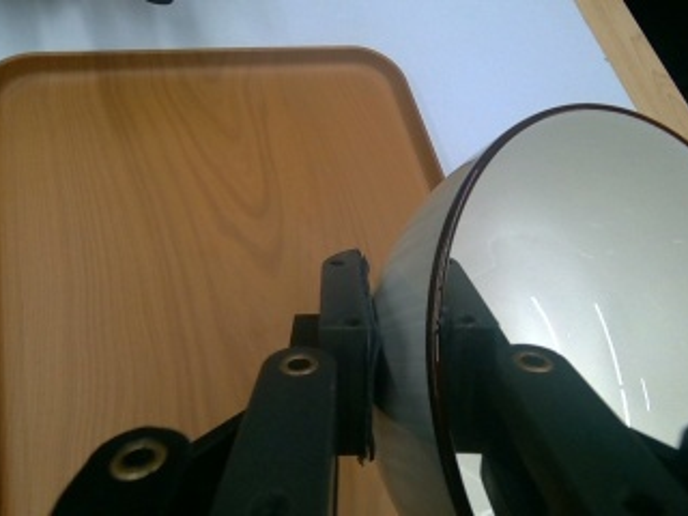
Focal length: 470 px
What depth would a depth sensor at the camera report for pixel (35, 452)?
I'd say 21.1 cm.
What is the distance between the camera and pixel (115, 63)?
Depth: 29.3 cm.
How much distance lies between pixel (35, 452) and pixel (297, 119), point to point?
I get 23.7 cm.
Is pixel (106, 304) farther from the camera than pixel (297, 119), or is it the other way around?
Pixel (297, 119) is further.
Please compute the straight-line distance between pixel (377, 233) and pixel (115, 63).
Roughly 19.7 cm.
Please report the distance between the lens and pixel (192, 248).
Somewhere near 26.4 cm.
Is pixel (394, 205) in excess of 20 cm from the lens?
Yep
For the log: distance between pixel (394, 205) and pixel (106, 304)?
They're about 17.9 cm apart.
